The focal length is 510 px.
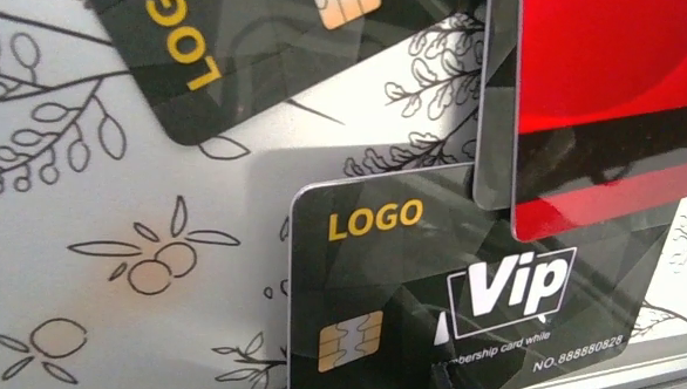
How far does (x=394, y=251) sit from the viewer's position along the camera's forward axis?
0.249 feet

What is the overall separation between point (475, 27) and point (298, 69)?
28 mm

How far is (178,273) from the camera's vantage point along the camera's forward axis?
2.59 inches

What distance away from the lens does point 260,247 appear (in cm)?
7.0

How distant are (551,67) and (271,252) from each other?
1.97 inches

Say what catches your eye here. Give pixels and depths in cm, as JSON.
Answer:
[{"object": "red card", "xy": [655, 67], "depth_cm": 8.7}]

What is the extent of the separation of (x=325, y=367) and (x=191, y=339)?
0.021m

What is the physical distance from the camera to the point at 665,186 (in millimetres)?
96

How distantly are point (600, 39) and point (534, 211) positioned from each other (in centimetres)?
2.9

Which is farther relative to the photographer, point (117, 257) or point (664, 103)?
point (664, 103)

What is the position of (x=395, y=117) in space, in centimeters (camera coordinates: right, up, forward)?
(0.7, 1.1, 7.2)

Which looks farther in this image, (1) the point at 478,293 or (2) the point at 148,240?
(1) the point at 478,293

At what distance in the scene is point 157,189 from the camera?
6.1 cm

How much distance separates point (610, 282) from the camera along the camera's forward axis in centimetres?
10.5

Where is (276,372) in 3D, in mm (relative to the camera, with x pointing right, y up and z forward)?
(-10, -27, 77)

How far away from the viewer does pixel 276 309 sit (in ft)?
0.242

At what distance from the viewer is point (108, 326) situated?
6.4 cm

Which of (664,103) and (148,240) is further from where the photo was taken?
(664,103)
